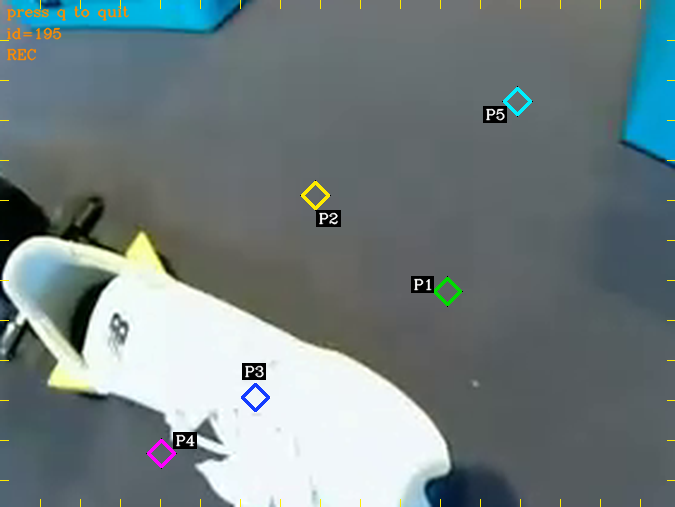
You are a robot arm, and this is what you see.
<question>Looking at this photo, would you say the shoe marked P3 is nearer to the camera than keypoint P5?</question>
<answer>yes</answer>
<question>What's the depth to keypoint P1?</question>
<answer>approximately 0.338 meters</answer>
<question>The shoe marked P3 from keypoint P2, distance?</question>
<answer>approximately 0.188 meters</answer>
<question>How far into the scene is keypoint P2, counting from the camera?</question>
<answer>approximately 0.384 meters</answer>
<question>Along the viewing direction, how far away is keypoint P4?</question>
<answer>approximately 0.317 meters</answer>
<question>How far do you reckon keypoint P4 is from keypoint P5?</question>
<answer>approximately 0.391 meters</answer>
